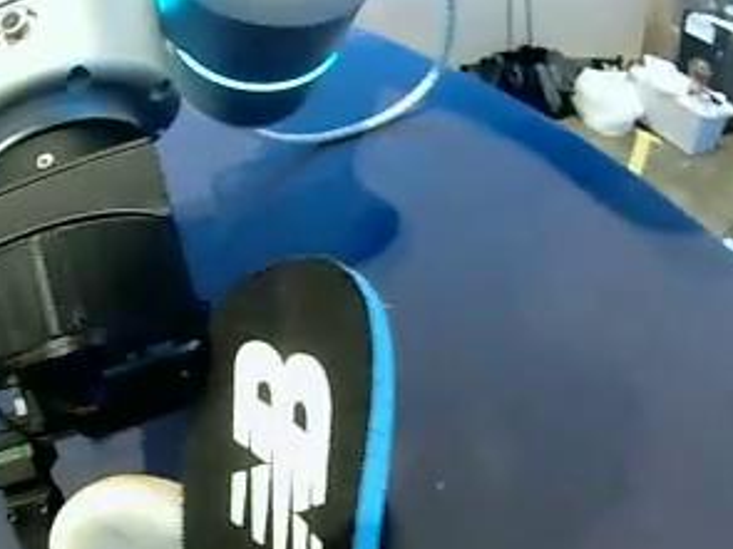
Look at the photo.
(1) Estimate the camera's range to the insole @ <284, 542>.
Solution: 9.5 cm
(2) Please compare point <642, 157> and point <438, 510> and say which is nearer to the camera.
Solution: point <438, 510>
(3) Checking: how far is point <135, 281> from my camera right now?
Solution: 12.5 cm
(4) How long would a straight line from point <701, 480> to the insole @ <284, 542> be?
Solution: 23.6 cm
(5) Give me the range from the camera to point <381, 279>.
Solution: 33.6 cm
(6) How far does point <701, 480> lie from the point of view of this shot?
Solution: 22.0 cm
